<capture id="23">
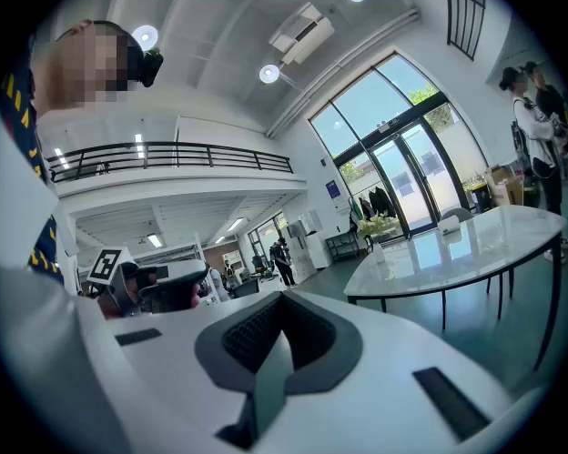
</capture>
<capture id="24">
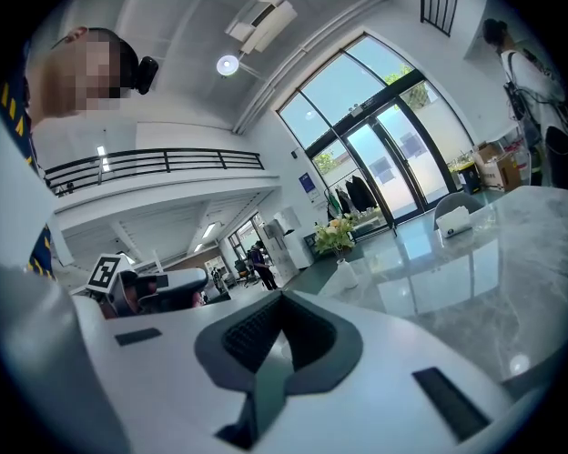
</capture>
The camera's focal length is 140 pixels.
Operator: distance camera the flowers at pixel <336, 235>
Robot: The camera is separated from the flowers at pixel <336, 235> by 0.54 m.
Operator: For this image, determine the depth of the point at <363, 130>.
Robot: The z-distance from the camera to the point at <363, 130> is 2.49 m.
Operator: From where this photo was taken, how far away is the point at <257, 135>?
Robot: In this image, the depth of the point at <257, 135> is roughly 3.94 m.
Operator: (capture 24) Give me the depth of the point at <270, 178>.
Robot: The point at <270, 178> lies at roughly 3.68 m from the camera.
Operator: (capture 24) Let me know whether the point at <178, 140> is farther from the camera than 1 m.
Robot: yes
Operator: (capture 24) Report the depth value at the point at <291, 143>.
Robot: Along the camera's viewing axis, the point at <291, 143> is 3.34 m out.
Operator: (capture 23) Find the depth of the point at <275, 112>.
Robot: From where the picture was taken, the point at <275, 112> is about 4.22 m away.
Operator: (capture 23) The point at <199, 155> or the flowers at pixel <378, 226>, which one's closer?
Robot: Of the flowers at pixel <378, 226> and the point at <199, 155>, the shallower in depth is the flowers at pixel <378, 226>.
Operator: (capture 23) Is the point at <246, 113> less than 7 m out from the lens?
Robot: yes
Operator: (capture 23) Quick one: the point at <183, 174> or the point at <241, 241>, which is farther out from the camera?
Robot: Between the point at <241, 241> and the point at <183, 174>, the object deeper in the scene is the point at <241, 241>.
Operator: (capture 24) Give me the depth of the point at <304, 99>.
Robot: As far as I can tell, the point at <304, 99> is 2.99 m from the camera.
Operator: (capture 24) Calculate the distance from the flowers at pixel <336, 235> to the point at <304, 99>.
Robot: The flowers at pixel <336, 235> and the point at <304, 99> sit about 4.39 m from each other.
